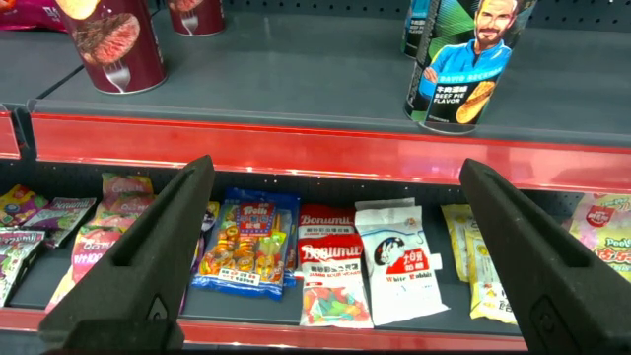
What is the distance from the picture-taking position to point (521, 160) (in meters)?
0.258

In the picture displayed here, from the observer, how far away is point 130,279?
74mm

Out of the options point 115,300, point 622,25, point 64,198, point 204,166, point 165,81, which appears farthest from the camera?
point 64,198

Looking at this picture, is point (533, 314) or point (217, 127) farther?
point (217, 127)

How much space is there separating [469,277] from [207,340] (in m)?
0.487

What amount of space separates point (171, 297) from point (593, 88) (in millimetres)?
439

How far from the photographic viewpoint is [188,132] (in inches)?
10.39

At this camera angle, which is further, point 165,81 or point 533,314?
point 165,81

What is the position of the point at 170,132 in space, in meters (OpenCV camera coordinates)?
(-0.117, -0.041, 0.265)

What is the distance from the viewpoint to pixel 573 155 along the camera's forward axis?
257 mm

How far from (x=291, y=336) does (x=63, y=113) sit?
0.456 m

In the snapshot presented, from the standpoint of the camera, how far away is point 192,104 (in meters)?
0.280

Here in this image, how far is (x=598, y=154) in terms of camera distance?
0.257 m

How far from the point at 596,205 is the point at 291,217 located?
20.78 inches

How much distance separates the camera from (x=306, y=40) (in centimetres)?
40.2

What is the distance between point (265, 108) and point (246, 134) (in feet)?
0.106

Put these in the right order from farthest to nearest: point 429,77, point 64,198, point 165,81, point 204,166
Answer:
1. point 64,198
2. point 165,81
3. point 429,77
4. point 204,166

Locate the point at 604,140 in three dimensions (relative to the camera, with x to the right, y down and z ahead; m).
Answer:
(0.235, -0.033, 0.257)

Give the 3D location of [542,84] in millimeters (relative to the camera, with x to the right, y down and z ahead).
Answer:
(244, -104, 338)

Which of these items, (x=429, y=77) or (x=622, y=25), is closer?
(x=429, y=77)

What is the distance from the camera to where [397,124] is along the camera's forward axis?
0.266m

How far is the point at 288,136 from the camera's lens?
0.258 meters
